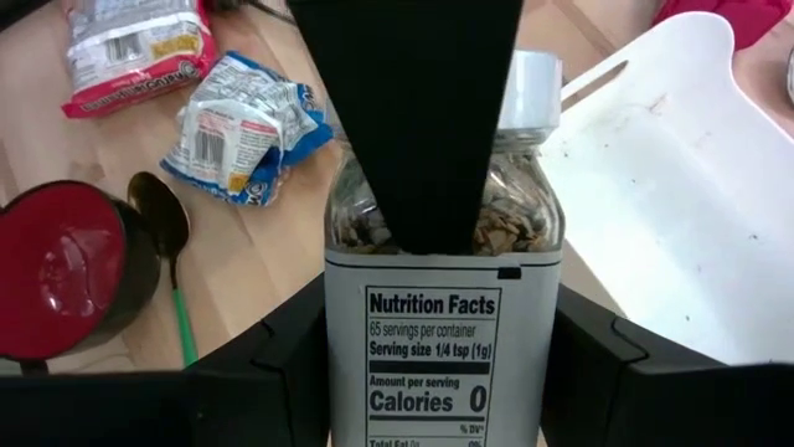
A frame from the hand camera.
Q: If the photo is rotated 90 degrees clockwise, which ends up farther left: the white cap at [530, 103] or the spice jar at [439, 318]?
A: the spice jar
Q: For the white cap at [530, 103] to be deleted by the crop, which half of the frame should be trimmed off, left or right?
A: right
